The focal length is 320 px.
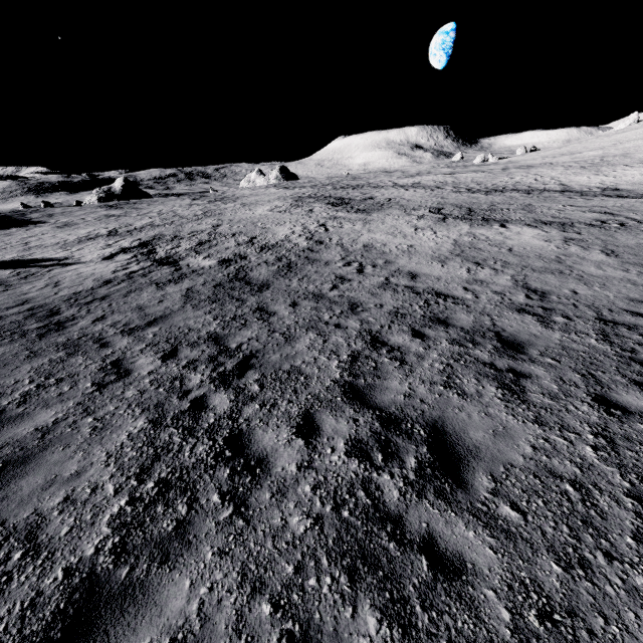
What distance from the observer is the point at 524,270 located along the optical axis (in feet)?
39.6

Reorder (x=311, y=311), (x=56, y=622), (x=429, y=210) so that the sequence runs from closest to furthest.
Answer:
(x=56, y=622)
(x=311, y=311)
(x=429, y=210)

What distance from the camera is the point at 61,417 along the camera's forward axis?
204 inches

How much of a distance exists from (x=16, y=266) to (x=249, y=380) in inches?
805

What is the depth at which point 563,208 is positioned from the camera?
915 inches

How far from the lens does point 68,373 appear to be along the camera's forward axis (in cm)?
657

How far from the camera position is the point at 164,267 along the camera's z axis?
52.8 ft

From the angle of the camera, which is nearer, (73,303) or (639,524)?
(639,524)

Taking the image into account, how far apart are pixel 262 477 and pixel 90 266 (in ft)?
59.5

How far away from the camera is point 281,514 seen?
3.49 metres

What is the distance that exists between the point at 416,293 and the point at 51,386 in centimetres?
968

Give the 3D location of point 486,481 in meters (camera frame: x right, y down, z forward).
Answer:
(1.97, 1.91, 3.83)

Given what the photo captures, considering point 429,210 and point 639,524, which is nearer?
point 639,524

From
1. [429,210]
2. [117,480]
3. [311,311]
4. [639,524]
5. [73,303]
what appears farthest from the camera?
[429,210]

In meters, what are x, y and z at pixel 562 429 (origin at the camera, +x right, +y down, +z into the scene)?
(3.45, 1.55, 4.61)

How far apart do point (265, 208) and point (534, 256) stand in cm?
3096

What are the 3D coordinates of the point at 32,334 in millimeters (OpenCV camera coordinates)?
(-7770, 338, 8648)

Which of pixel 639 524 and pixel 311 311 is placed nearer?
pixel 639 524

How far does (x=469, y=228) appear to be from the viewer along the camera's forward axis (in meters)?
19.5

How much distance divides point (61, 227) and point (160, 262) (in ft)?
95.4

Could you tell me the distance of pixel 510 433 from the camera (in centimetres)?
456

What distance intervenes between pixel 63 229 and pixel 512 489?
146 feet

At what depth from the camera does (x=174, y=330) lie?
8617mm
